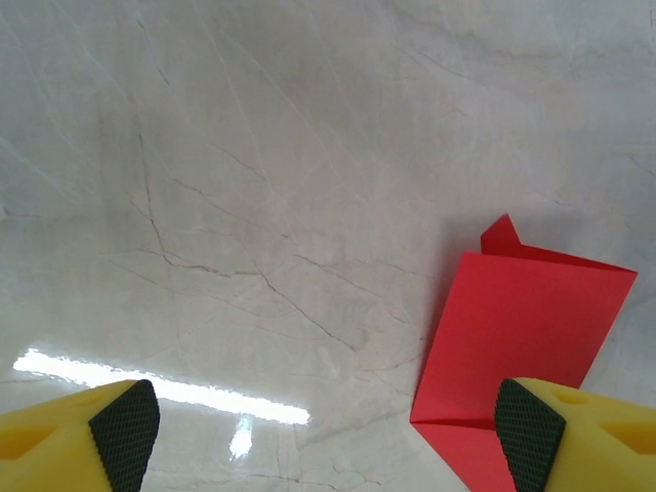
Estimate the distance from the camera to the point at [409, 320]. Answer in mm.
Answer: 194 mm or so.
Please tell me the depth of the point at [582, 386] as seen from the camera. Answer in mm.
Answer: Approximately 275 mm.
Check if the point at [421, 408] is closer to camera than the point at [178, 256].
Answer: no
Looking at this photo, what's the depth of the point at [37, 420] (mm)?
Answer: 71 mm.
